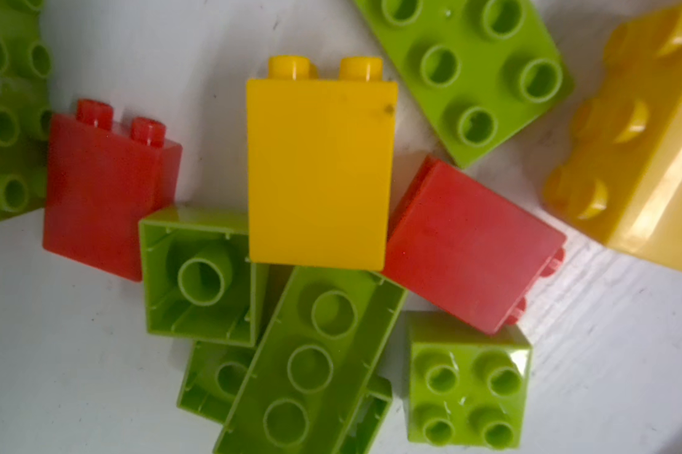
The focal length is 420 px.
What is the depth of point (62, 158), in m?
0.12
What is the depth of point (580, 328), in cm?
12.6
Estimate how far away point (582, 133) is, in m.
0.10
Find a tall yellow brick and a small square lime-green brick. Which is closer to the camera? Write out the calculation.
Tall yellow brick: at (318, 173), depth: about 9.0 cm
Small square lime-green brick: at (468, 387), depth: about 11.6 cm
Compare the depths: 9.0 < 11.6
Closer to the camera: tall yellow brick
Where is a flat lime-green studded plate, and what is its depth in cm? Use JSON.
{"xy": [442, 19], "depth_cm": 9.7}
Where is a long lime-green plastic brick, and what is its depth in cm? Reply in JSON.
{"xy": [309, 378], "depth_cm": 12.0}
